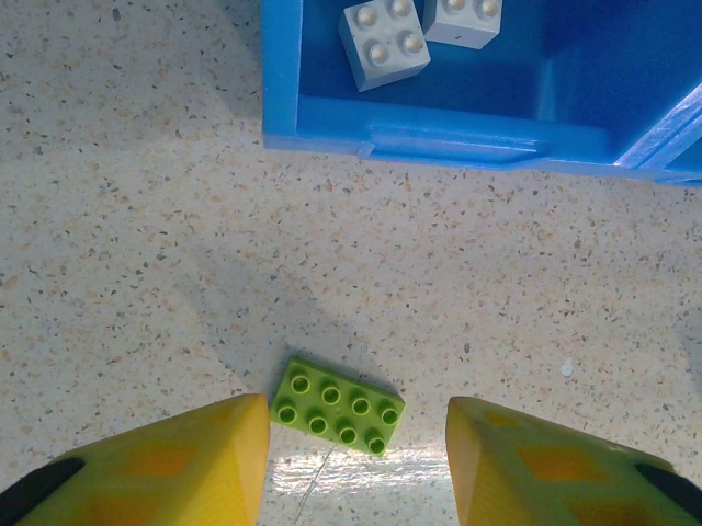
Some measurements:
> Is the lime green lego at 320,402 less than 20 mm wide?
No.
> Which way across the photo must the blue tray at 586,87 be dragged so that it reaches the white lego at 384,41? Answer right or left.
Left.
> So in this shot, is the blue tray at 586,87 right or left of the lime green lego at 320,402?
Right.
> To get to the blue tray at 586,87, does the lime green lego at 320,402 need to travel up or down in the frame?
Up.
